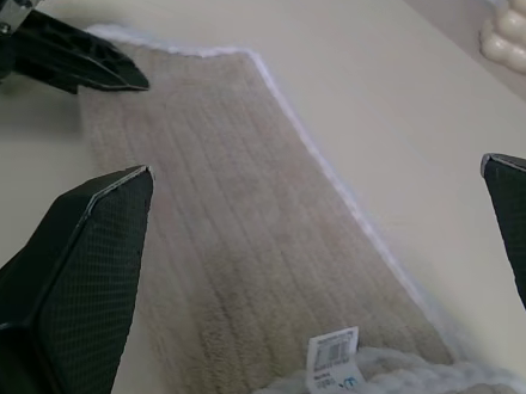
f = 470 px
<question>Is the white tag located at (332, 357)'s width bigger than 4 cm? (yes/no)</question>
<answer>No</answer>
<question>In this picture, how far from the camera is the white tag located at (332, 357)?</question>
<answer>Judging by eye, the white tag located at (332, 357) is 17.7 cm from the camera.</answer>
